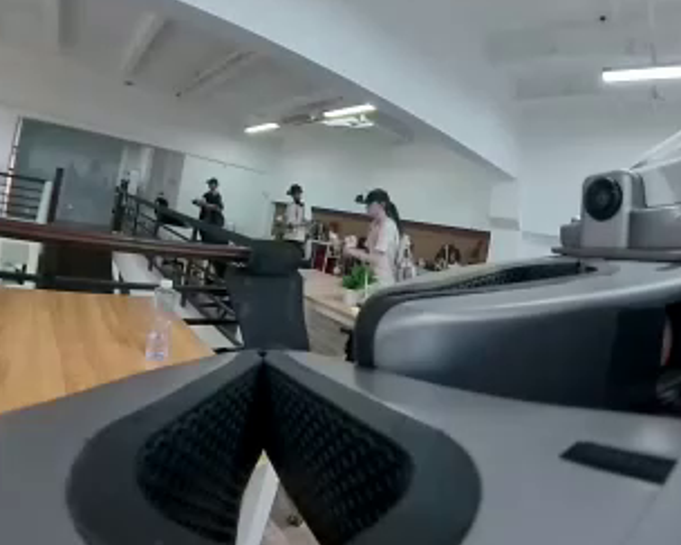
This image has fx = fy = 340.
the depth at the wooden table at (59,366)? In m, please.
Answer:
approximately 0.68 m
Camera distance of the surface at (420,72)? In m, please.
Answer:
approximately 2.46 m
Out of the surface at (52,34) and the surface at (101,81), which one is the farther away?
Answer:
the surface at (101,81)
